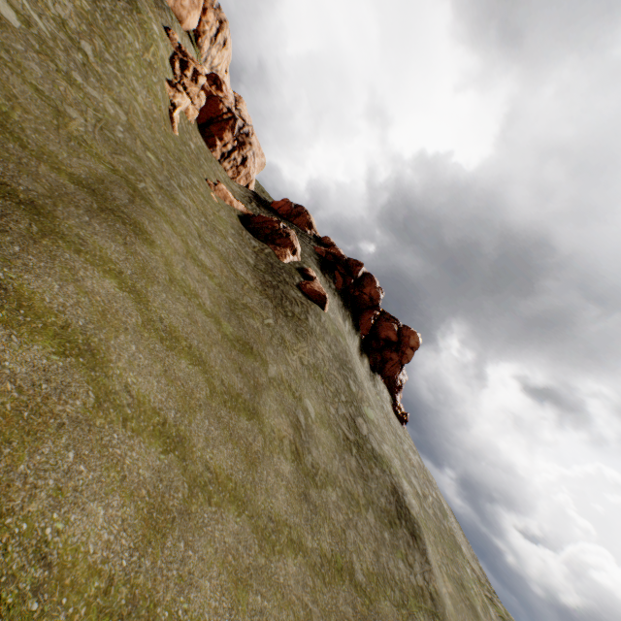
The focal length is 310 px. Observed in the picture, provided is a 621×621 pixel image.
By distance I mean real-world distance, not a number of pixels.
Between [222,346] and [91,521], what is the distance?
302 inches

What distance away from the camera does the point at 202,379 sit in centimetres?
981

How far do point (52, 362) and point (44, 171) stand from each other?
6.79 m

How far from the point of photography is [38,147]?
9367 millimetres

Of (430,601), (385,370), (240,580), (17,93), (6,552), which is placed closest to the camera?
(6,552)

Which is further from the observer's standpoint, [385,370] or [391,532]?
[385,370]

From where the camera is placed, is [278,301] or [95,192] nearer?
[95,192]

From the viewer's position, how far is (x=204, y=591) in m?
6.25

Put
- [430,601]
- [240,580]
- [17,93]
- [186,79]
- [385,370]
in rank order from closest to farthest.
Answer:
[240,580] → [17,93] → [430,601] → [186,79] → [385,370]

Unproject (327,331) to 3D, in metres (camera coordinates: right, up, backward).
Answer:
(1.31, -1.61, -24.00)

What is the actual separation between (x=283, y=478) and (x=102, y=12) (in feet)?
89.9

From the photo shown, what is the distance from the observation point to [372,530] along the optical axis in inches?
585

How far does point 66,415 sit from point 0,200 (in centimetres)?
529

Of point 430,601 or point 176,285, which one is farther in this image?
point 430,601

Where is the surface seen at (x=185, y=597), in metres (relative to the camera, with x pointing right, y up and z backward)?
(-2.34, -5.37, -5.82)

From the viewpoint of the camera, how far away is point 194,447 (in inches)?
315

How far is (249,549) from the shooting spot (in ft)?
26.7

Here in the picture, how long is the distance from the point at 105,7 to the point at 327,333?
2488 cm

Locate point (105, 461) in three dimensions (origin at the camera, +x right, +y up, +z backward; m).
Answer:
(-3.61, -2.65, -5.46)

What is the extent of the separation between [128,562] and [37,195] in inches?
340

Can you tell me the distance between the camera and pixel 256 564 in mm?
8109

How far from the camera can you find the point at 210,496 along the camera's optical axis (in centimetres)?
769

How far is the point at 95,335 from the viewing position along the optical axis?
6645 millimetres
